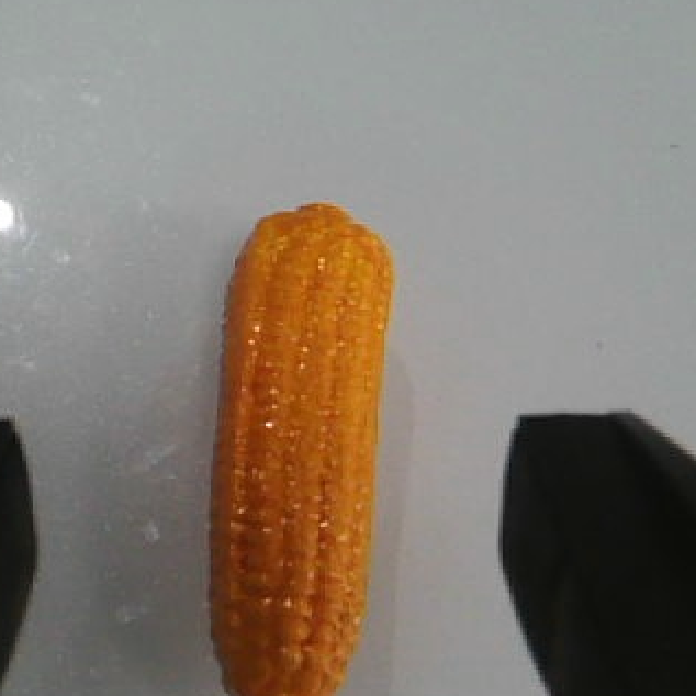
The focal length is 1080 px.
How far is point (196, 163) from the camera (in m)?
0.36
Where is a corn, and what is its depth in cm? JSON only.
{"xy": [315, 275], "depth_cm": 29.1}
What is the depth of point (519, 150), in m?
0.37
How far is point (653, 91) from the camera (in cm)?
38.5
